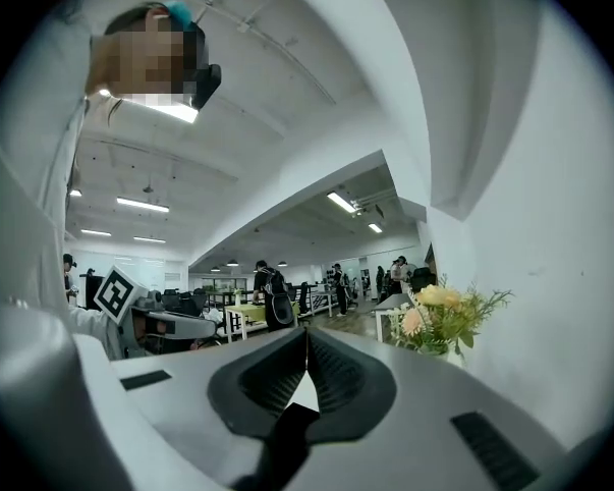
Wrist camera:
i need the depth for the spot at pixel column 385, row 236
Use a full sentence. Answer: The camera is separated from the spot at pixel column 385, row 236 by 15.6 feet.
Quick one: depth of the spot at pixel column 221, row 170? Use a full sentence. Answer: The range from the camera to the spot at pixel column 221, row 170 is 9.0 feet.
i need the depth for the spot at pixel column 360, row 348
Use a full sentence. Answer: Seen from the camera, the spot at pixel column 360, row 348 lies at a depth of 0.2 feet.
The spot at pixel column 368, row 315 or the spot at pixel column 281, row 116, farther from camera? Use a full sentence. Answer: Of the spot at pixel column 368, row 315 and the spot at pixel column 281, row 116, the one farther from the camera is the spot at pixel column 368, row 315.
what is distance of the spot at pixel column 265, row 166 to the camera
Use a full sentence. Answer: Seen from the camera, the spot at pixel column 265, row 166 lies at a depth of 7.4 feet.
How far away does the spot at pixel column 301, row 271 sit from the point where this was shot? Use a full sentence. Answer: Looking through the camera, the spot at pixel column 301, row 271 is about 16.5 feet away.
